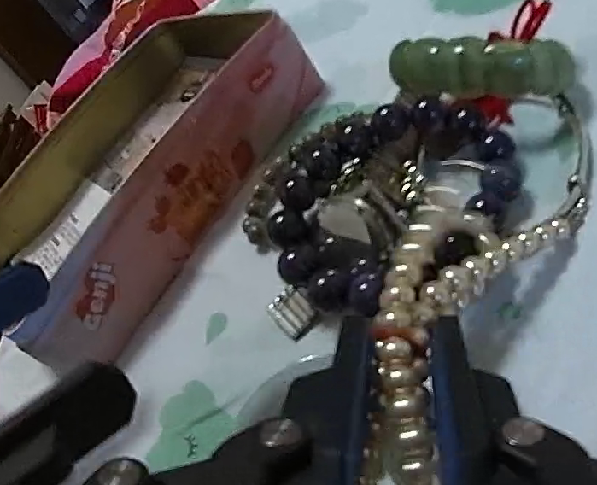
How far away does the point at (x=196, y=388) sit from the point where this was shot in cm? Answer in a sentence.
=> Judging by eye, the point at (x=196, y=388) is 19.0 centimetres from the camera.
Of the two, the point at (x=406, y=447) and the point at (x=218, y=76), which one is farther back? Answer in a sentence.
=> Of the point at (x=406, y=447) and the point at (x=218, y=76), the one sitting further away is the point at (x=218, y=76).
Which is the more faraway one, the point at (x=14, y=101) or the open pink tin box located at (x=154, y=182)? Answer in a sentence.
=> Between the point at (x=14, y=101) and the open pink tin box located at (x=154, y=182), the object deeper in the scene is the point at (x=14, y=101).
